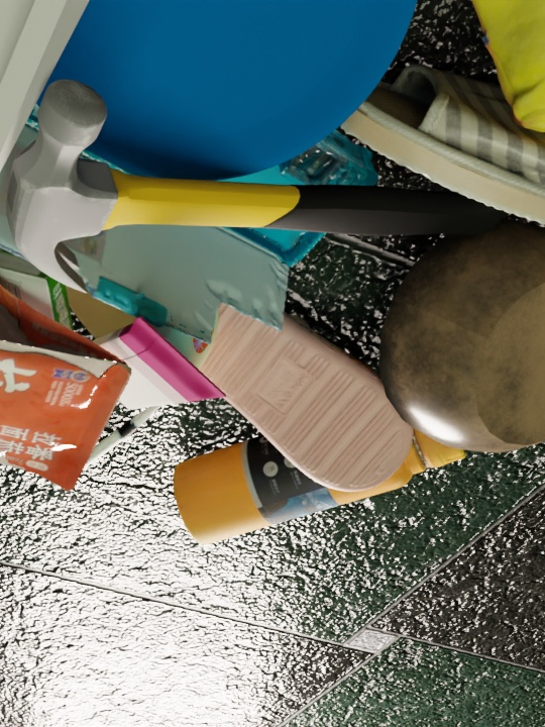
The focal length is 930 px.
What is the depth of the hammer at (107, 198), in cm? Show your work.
Opposite edges: (42, 94), (493, 227)
Physical size across the view ≈ 26.2 cm
Size in the image = √((493 − 42)² + (227 − 94)²) = 470 px
Distance = focal length × physical size / size in the image = 930 × 26.2 / 470 = 51.8 cm
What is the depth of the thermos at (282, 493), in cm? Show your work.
Opposite edges: (186, 530), (464, 451)
Physical size across the view ≈ 24.3 cm
Size in the image = √((464 − 186)² + (530 − 451)²) = 289 px
Distance = focal length × physical size / size in the image = 930 × 24.3 / 289 = 78.2 cm
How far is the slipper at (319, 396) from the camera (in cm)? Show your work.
Opposite edges: (218, 309), (392, 475)
Physical size across the view ≈ 18.1 cm
Size in the image = √((392 − 218)² + (475 − 309)²) = 240 px
Distance = focal length × physical size / size in the image = 930 × 18.1 / 240 = 70.1 cm
